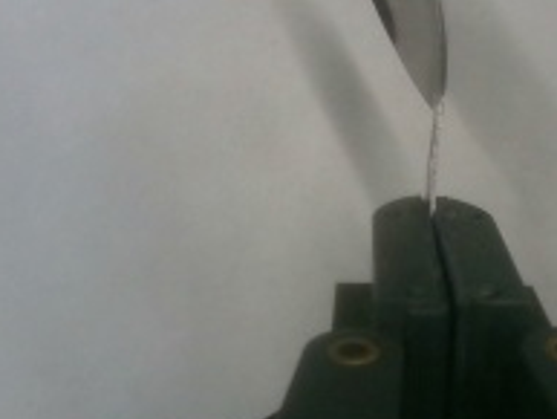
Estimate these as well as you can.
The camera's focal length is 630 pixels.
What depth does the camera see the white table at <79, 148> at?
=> Estimated at 15.4cm.
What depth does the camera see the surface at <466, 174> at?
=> Estimated at 13.8cm.
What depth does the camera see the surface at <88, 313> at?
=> Estimated at 14.1cm.
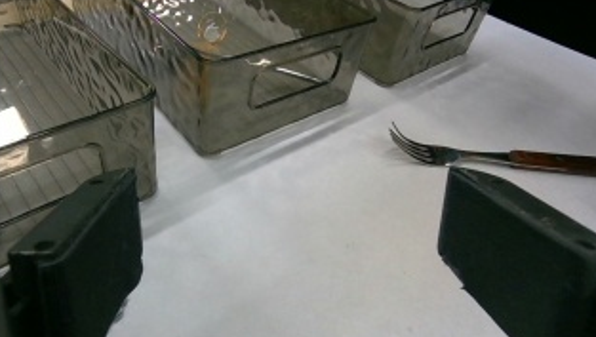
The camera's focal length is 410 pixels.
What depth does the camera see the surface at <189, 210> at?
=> Estimated at 25.0cm.
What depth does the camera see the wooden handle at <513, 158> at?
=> Estimated at 33.3cm.
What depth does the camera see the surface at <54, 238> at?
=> Estimated at 6.3cm.
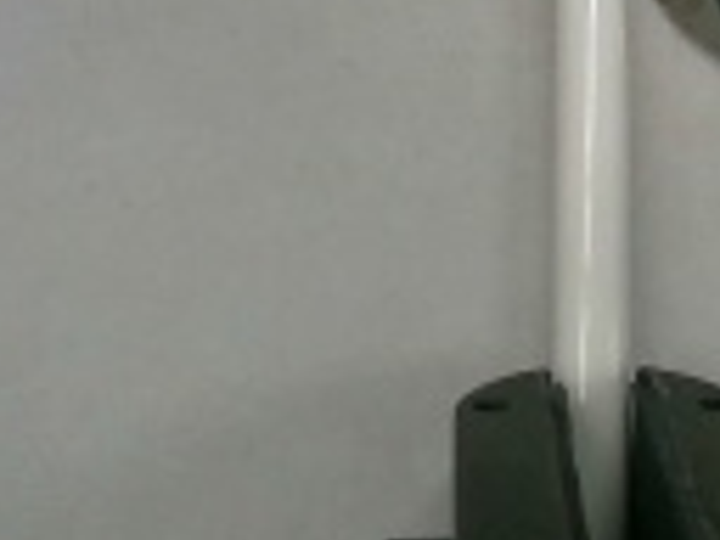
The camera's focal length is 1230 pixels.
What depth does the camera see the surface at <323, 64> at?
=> Estimated at 11.5cm.
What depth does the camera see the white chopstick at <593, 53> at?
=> Estimated at 11.1cm.
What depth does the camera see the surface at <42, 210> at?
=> Estimated at 11.5cm.
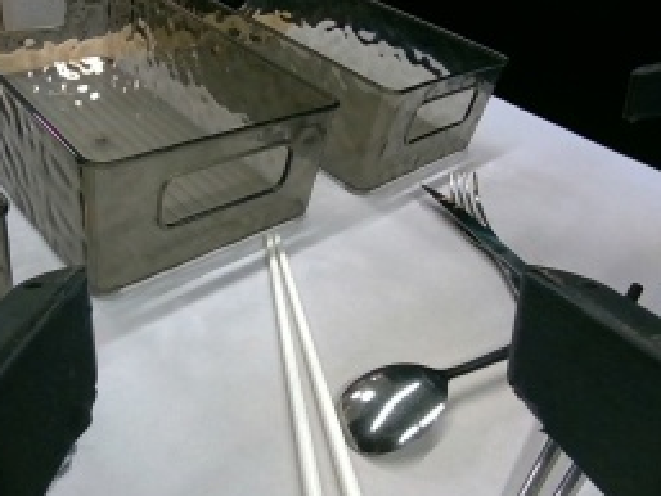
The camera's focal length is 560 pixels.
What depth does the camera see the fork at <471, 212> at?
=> Estimated at 40.4cm.
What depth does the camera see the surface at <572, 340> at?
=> Estimated at 7.9cm.
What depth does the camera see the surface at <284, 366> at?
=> Estimated at 25.7cm.
